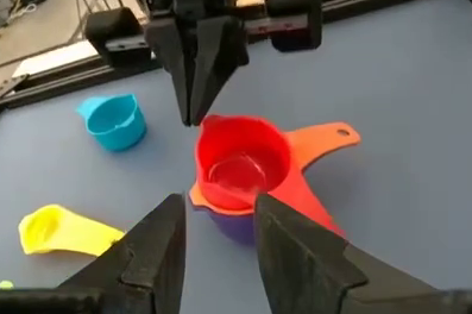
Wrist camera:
Operator: Looking at the image, how far left or right of the fingertips is the red cup at [255, 157]? A rough figure will do. Reply in plain English.
Robot: Compared with the fingertips, the red cup at [255, 157] sits off to the side by 48 millimetres right.
